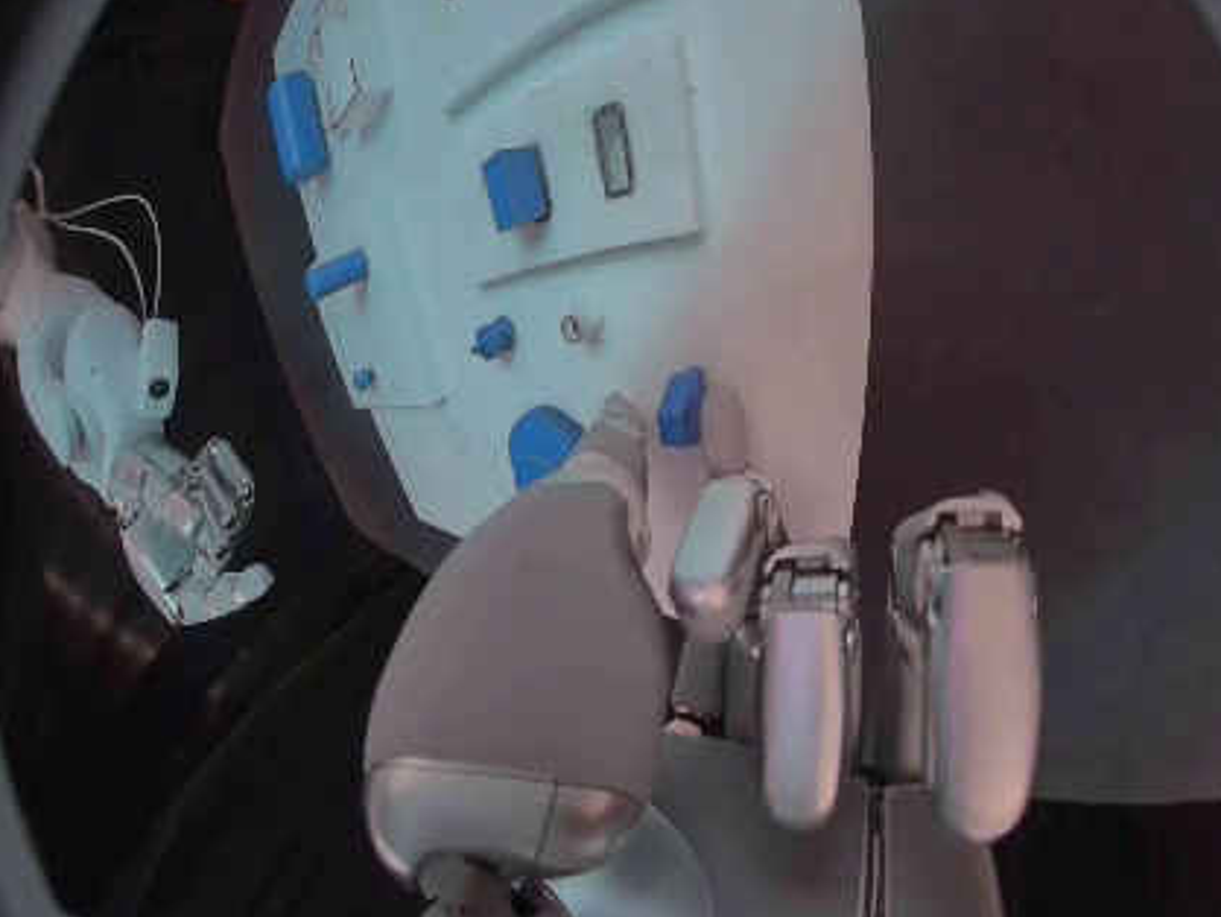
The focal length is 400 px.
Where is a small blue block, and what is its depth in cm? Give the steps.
Location: (518, 188)
Opposite edges: (507, 149), (527, 222)
Span in pixels = sqrt((527 - 507)**2 + (222 - 149)**2) = 76 px
Physical span ~ 2.4 cm
Depth = focal length * physical span / span in pixels = 400 * 2.4 / 76 = 12.6 cm
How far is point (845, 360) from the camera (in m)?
0.12
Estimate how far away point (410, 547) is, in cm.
40.9
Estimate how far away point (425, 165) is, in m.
0.15
